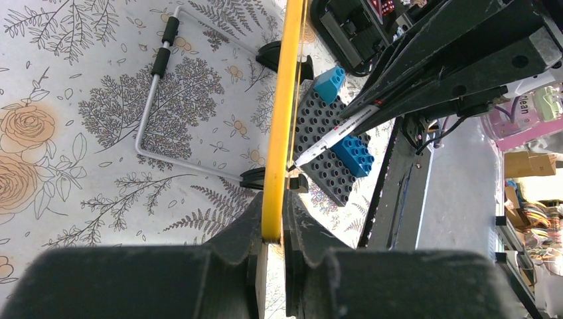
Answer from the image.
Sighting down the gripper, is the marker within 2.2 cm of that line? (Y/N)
N
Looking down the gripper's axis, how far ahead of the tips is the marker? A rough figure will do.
~7 cm
